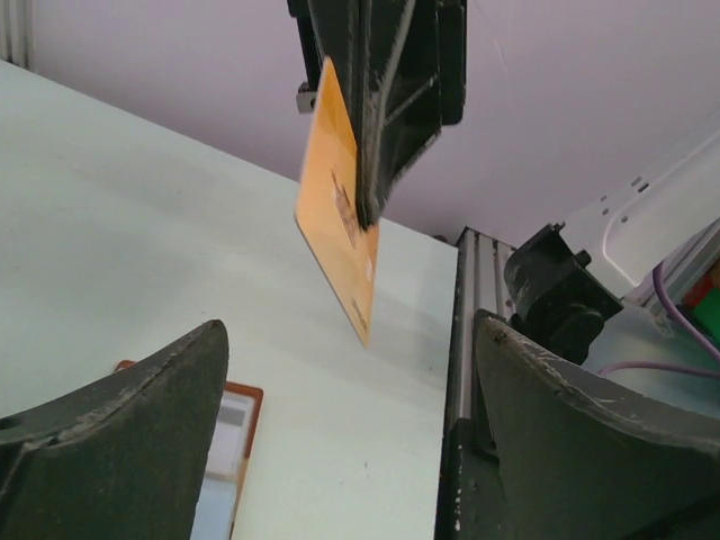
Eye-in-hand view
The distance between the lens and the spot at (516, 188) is 27 inches.
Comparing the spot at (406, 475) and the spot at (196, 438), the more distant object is the spot at (406, 475).
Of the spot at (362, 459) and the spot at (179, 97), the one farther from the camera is the spot at (179, 97).
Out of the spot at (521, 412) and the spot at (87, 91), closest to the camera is the spot at (521, 412).
